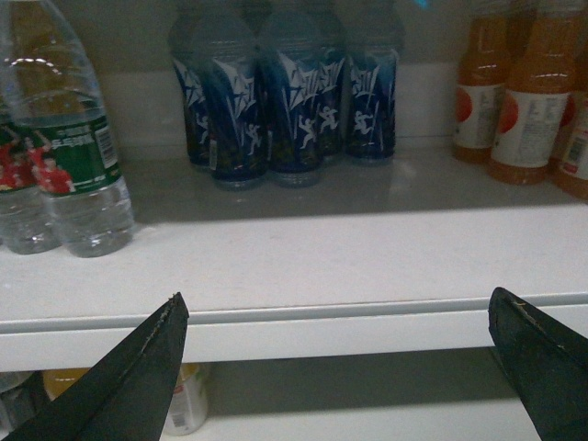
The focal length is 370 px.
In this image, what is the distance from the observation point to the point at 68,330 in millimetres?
256

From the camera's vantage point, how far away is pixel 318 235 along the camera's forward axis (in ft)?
1.143

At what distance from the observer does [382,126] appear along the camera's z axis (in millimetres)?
467

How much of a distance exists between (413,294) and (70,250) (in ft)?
0.951

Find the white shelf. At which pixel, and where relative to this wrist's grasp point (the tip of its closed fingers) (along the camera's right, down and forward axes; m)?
[304, 258], offset (-0.008, 0.002, 0.215)

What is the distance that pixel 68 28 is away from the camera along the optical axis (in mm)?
257

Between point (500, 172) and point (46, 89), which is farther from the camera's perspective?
point (500, 172)

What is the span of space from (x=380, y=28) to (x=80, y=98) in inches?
12.56

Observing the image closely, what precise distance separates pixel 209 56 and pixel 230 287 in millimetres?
237

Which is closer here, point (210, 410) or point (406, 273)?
point (406, 273)

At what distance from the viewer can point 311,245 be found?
33.3 cm

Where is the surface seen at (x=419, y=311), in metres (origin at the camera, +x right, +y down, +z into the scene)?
(0.083, 0.059, 0.266)

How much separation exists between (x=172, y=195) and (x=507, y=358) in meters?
0.403

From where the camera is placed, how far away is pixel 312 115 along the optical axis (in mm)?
413

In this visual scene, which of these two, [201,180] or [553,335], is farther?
[201,180]

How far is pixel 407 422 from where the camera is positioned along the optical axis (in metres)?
0.488

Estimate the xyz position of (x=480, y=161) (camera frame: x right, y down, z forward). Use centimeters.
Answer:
(23.4, -9.1, 49.0)

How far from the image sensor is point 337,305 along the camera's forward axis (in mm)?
263
